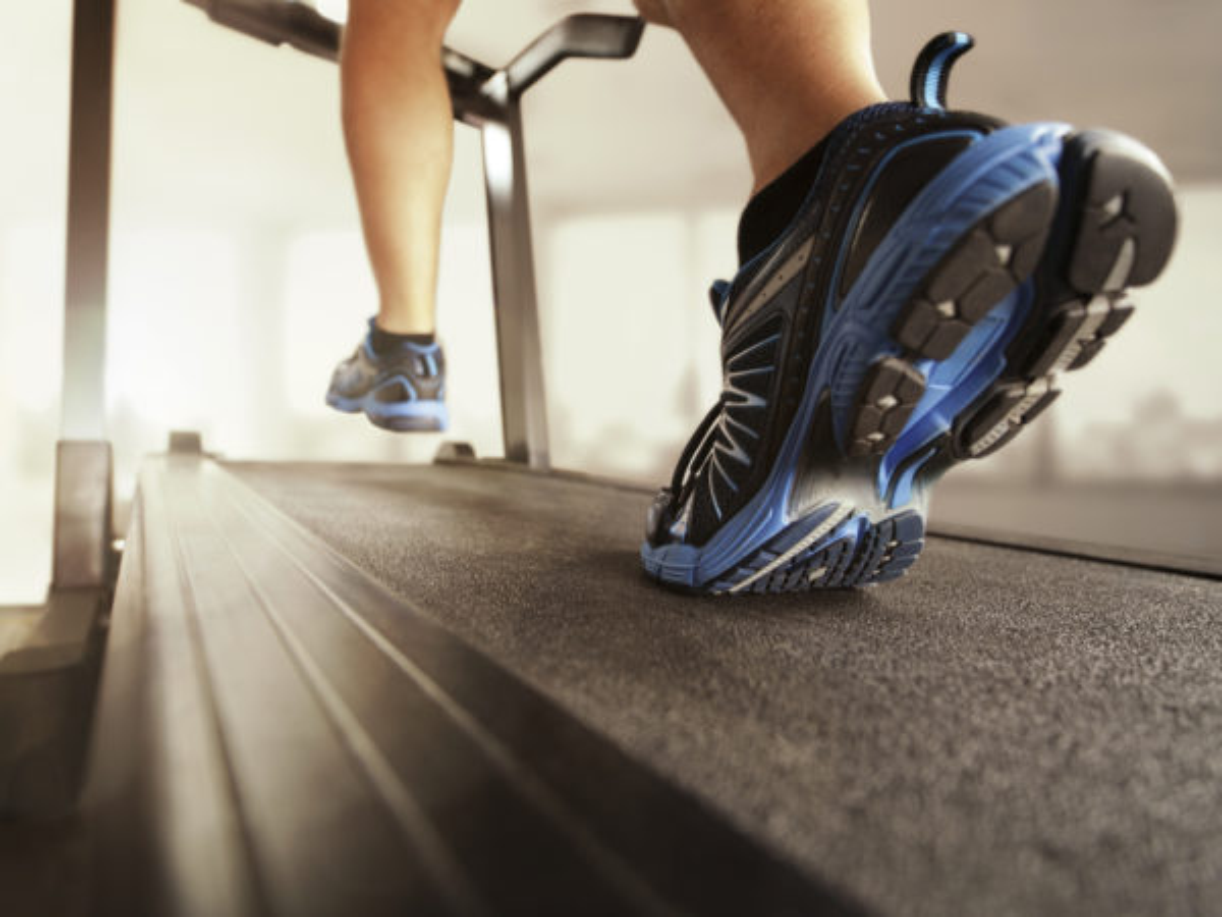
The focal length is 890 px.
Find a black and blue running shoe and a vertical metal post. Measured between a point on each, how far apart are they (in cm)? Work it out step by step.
Black and blue running shoe: pixel (903, 335), depth ≈ 35.0 cm
Vertical metal post: pixel (514, 282), depth ≈ 170.1 cm
Offset across the image ≈ 41.7 cm
Depth offset = 170.1 - 35.0 = 135.1 cm
Total distance = √(offset across the image² + depth offset²) = √(41.7² + 135.1²) = 141.4 cm
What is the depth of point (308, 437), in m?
2.102
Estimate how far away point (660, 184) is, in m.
2.300
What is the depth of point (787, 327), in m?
0.412
